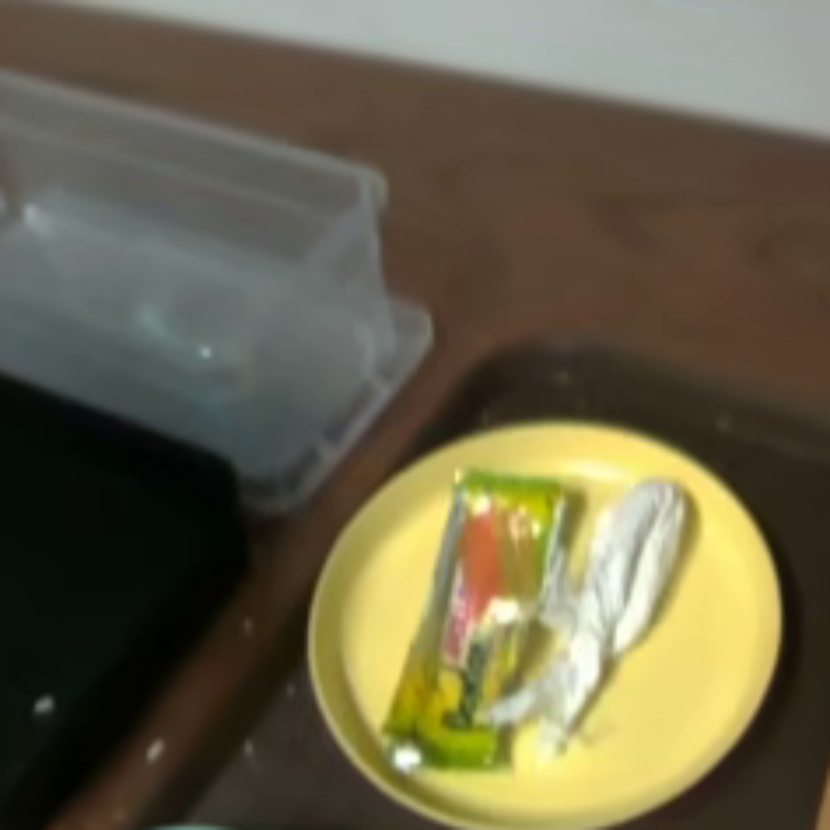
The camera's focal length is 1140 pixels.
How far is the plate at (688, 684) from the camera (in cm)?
44.6
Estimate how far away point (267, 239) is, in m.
0.60
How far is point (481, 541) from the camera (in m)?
0.48
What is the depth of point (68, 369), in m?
0.53
